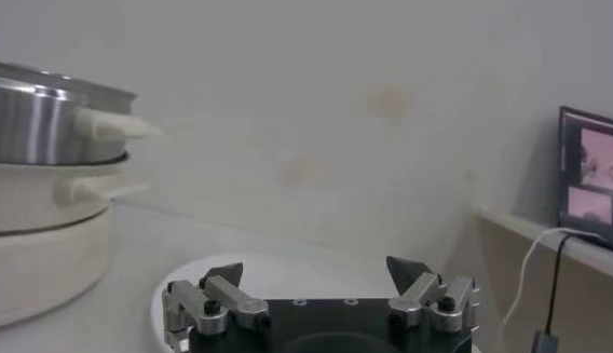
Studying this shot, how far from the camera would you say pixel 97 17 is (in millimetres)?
686

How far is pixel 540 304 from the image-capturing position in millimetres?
553

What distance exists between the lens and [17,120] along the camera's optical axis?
26.4 cm

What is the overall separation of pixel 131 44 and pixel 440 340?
29.86 inches

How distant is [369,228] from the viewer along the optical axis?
0.790m

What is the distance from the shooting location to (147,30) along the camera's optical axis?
2.291ft

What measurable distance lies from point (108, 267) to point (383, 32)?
2.166 feet

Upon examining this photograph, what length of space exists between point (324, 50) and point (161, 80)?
13.22 inches

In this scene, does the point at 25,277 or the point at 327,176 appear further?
the point at 327,176

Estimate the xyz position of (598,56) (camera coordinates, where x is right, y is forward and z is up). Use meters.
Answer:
(0.659, 0.812, 0.270)

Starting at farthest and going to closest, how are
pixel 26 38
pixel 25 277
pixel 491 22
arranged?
1. pixel 491 22
2. pixel 26 38
3. pixel 25 277

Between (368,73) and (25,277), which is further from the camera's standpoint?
(368,73)

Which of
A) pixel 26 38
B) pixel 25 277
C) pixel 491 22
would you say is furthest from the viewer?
pixel 491 22

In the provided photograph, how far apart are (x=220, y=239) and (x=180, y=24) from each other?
430 millimetres

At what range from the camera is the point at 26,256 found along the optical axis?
0.294m

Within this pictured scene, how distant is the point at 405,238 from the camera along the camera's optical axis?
0.803m

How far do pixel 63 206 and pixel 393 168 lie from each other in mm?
625

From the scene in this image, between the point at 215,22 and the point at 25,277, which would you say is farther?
the point at 215,22

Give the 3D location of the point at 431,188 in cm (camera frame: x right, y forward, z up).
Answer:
(27.8, 79.9, -2.7)

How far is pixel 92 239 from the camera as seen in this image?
36.2 cm

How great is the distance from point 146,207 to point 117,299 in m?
0.365

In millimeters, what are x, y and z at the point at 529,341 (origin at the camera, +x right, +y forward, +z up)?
(350, 552, -259)

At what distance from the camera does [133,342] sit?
32.3 cm
